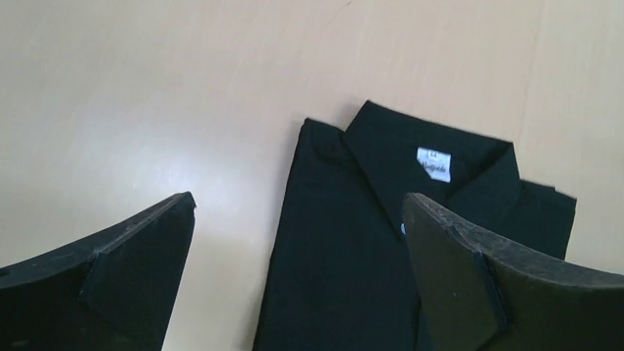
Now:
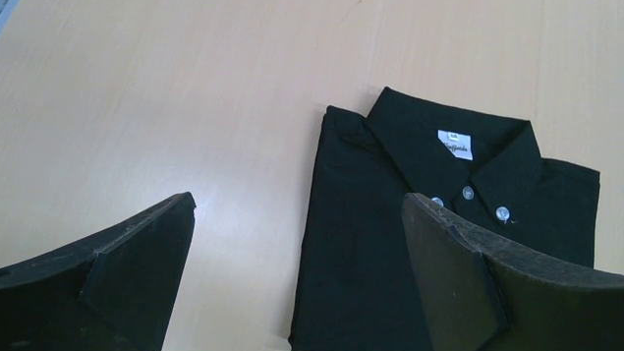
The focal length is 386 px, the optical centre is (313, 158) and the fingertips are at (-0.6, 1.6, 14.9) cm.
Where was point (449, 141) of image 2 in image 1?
[428, 160]
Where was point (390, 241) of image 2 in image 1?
[358, 261]
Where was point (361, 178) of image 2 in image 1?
[334, 195]
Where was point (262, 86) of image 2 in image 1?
[239, 91]
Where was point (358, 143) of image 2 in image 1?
[333, 158]
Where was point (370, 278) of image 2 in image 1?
[336, 298]
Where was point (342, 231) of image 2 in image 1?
[310, 250]
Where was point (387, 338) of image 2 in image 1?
out of view
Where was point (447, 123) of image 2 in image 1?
[428, 140]
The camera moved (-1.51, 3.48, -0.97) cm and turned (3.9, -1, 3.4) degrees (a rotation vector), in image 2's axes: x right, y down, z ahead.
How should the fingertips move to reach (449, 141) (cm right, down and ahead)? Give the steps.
In image 1: (428, 160)
Lens distortion: small
Corrected for the turn = (428, 160) rotated by (-3.9, 1, -3.4) degrees = (436, 179)
Disparity in y = 179 - 141 = 38 px
Pixels from centre = 179 - 158 = 21 px
Depth = (focal length * move down - pixels from centre * move ahead) / disparity = (386 * 3.48 - 21 * (-0.97)) / 38 = (1343.28 - (-20.37)) / 38 = 1363.65 / 38 = 35.9 cm
Right of the camera ≈ 12.7 cm
Down from the camera ≈ -1.7 cm
From the fingertips = (right, down, depth) - fingertips = (12.7, -1.7, 35.9) - (-0.6, 1.6, 14.9) = (13.3, -3.3, 21.0) cm
If I closed now, would that point be between the fingertips? no
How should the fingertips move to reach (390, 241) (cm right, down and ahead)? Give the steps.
In image 1: (358, 261)
Lens distortion: small
Corrected for the turn = (358, 261) rotated by (-3.9, 1, -3.4) degrees = (373, 287)
Disparity in y = 287 - 241 = 46 px
Pixels from centre = 287 - 158 = 129 px
Depth = (focal length * move down - pixels from centre * move ahead) / disparity = (386 * 3.48 - 129 * (-0.97)) / 46 = (1343.28 - (-125.13)) / 46 = 1468.41 / 46 = 31.9 cm
Right of the camera = (x - centre x) * depth / focal length = (390 - 313) * 31.9 / 386 = 6.4 cm
Down from the camera = (y - centre y) * depth / focal length = (241 - 158) * 31.9 / 386 = 6.9 cm
From the fingertips = (right, down, depth) - fingertips = (6.4, 6.9, 31.9) - (-0.6, 1.6, 14.9) = (7.0, 5.3, 17.0) cm
If I closed now, would that point be between the fingertips? no
